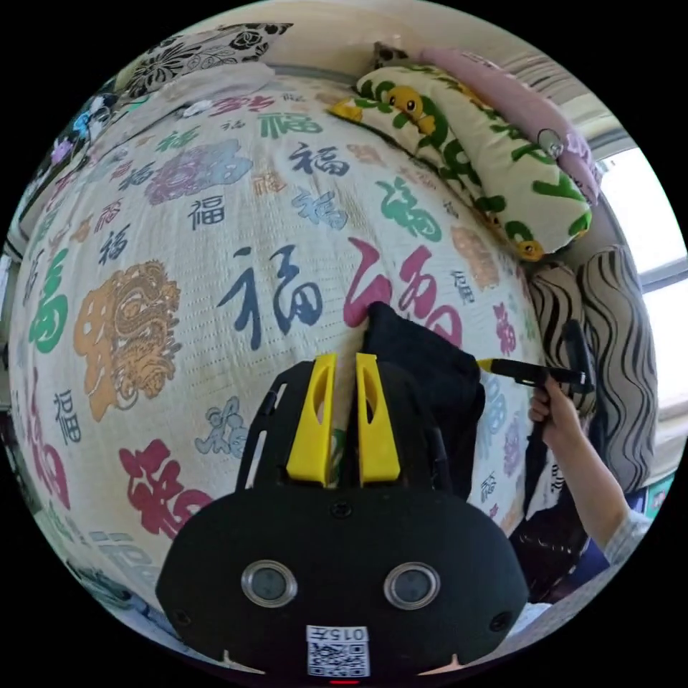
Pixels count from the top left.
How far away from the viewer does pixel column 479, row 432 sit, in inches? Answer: 10.0 in
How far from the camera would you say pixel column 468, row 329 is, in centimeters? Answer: 27.2 cm
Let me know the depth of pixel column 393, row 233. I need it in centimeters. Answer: 23.9 cm
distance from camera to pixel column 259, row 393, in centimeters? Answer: 15.5 cm
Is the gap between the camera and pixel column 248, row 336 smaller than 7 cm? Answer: no
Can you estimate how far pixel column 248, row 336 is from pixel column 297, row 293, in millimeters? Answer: 59 mm
